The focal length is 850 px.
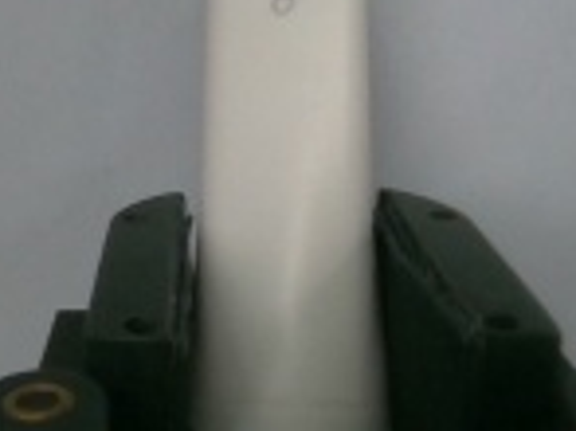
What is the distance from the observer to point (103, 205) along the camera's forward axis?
0.417 ft

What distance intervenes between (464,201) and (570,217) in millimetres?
14

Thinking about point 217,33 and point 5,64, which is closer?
point 217,33

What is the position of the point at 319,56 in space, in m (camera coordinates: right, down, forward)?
(0.003, -0.017, 0.090)

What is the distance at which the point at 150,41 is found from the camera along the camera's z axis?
0.13 m

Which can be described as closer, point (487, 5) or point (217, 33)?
point (217, 33)

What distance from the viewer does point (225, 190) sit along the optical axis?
86 mm

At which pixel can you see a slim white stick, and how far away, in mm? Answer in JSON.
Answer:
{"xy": [288, 197], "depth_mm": 85}

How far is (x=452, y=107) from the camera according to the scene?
0.414 ft

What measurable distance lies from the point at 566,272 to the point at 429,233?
0.04 m

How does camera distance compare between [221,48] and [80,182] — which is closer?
[221,48]

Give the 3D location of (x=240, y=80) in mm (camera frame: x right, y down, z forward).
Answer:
(-5, -14, 88)

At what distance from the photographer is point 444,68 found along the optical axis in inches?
5.01

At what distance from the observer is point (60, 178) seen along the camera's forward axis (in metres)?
0.13

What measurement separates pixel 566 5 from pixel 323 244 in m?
0.07

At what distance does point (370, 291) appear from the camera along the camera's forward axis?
0.289 ft

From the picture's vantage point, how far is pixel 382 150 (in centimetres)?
12.6
